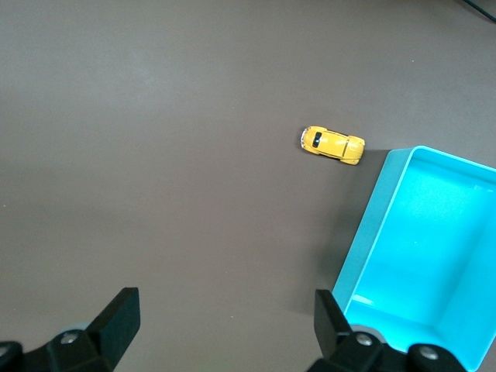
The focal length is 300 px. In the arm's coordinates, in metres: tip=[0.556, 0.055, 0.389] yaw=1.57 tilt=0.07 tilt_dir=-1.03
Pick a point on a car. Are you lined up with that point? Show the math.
Car: pixel (332, 145)
Going straight down, the gripper lands at: (254, 187)
Error right in the picture ≈ 0.133 m
Error up in the picture ≈ 0.076 m
Picture right, in the arm's axes = (cos(yaw), sin(yaw)) = (cos(1.57), sin(1.57)) = (0.001, 1.000)
Picture up, in the arm's axes = (-sin(yaw), cos(yaw)) = (-1.000, 0.001)
Move = error right · picture right + error up · picture up = 0.133 · (0.001, 1.000) + 0.076 · (-1.000, 0.001) = (-0.076, 0.133) m
Target = tip + move = (0.556, 0.055) + (-0.076, 0.133) = (0.480, 0.188) m
Length of the move = √((-0.076)² + 0.133²) = 0.153 m
Lined up (within 0.02 m)? 0.153 ≥ 0.02, so no
